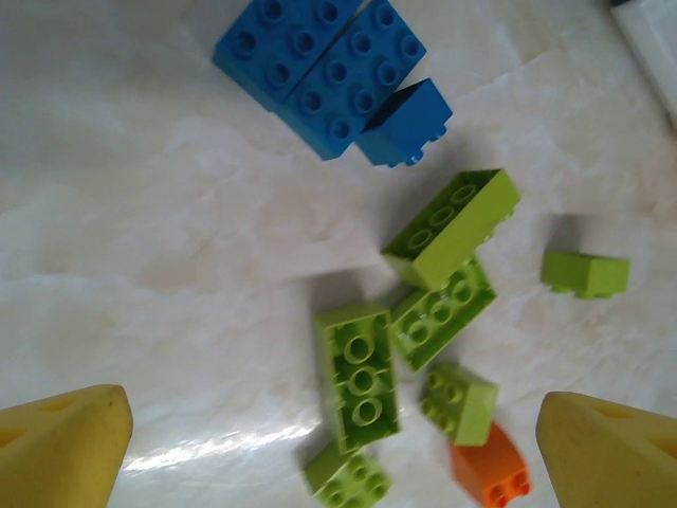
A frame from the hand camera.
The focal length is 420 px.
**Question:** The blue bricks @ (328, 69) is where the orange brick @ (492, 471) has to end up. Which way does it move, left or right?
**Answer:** left

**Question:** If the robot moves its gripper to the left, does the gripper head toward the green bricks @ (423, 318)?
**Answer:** No.

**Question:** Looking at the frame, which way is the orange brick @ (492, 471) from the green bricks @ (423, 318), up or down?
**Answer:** down

